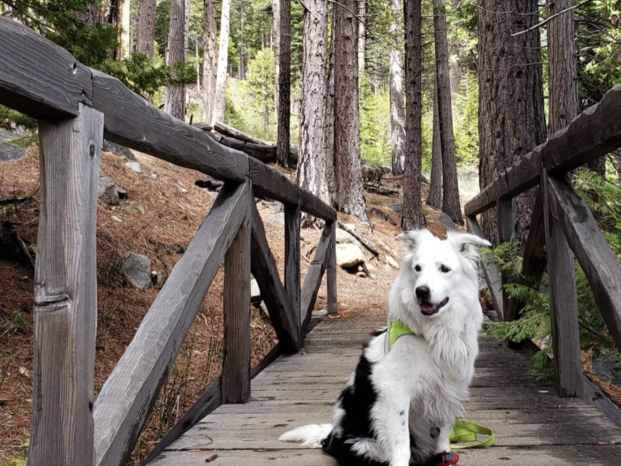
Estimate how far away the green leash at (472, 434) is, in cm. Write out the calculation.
Endpoints: (449, 436), (495, 436)
Real size ≈ 24.3 cm
Size in pixels = 495 - 449 = 46 px
Focal length ≈ 580 px
Depth = focal length * real size / size in pixels = 580 * 24.3 / 46 = 306.4 cm
